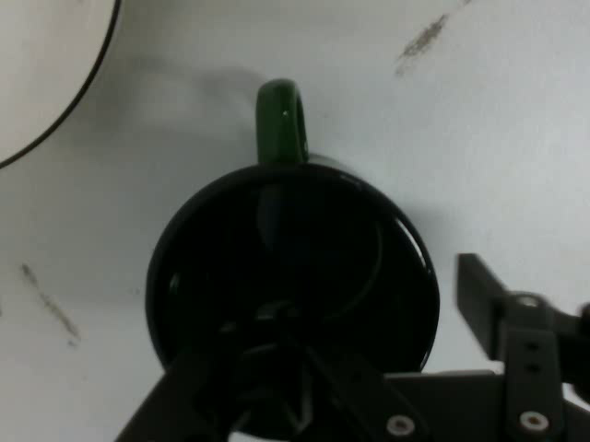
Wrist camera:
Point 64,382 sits 28.1 cm from the camera.
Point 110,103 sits 24.5 cm from the camera.
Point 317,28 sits 23.2 cm from the camera.
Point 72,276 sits 26.6 cm from the camera.
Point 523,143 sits 23.8 cm from the camera.
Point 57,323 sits 27.3 cm from the camera.
